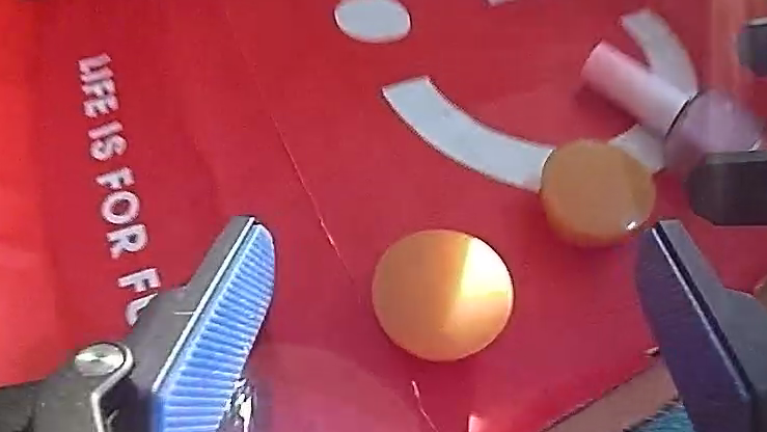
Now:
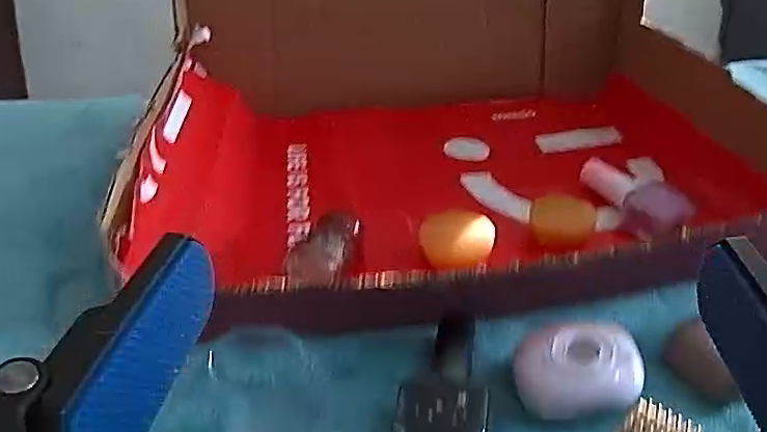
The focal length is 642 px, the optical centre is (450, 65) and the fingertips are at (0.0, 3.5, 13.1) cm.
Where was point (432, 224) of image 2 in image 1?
[392, 271]
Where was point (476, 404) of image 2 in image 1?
out of view
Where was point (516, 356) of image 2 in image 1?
out of view
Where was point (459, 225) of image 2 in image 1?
[443, 273]
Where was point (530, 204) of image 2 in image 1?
[533, 161]
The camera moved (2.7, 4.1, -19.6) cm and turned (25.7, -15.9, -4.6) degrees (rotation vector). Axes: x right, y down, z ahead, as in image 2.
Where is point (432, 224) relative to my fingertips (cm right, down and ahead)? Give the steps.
In image 1: (392, 271)
Lens distortion: small
With the camera's turn undone = (392, 271) rotated by (-25.7, 15.9, 4.6) degrees = (549, 681)
Shift in y = 681 - 224 = 457 px
Pixels from centre = 681 - 65 = 616 px
Depth = (focal length × move down - pixels from centre × move ahead) / shift = (642 × 4.1 - 616 × (-19.6)) / 457 = (2632.2 - (-12073.6)) / 457 = 14705.8 / 457 = 32.2 cm
Right of the camera ≈ -0.9 cm
Down from the camera ≈ 8.2 cm
Offset = (right, down, depth) - fingertips = (-0.9, 8.2, 32.2) - (0.0, 3.5, 13.1) = (-0.9, 4.7, 19.1) cm
Between the fingers? no
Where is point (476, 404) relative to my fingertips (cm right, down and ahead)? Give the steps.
In image 1: out of view, so can't triangulate
Estimated depth ≈ 20.9 cm
Right of the camera ≈ 1.0 cm
Down from the camera ≈ 12.3 cm
Offset = (right, down, depth) - fingertips = (1.0, 12.3, 20.9) - (0.0, 3.5, 13.1) = (1.0, 8.8, 7.8) cm
Between the fingers? no
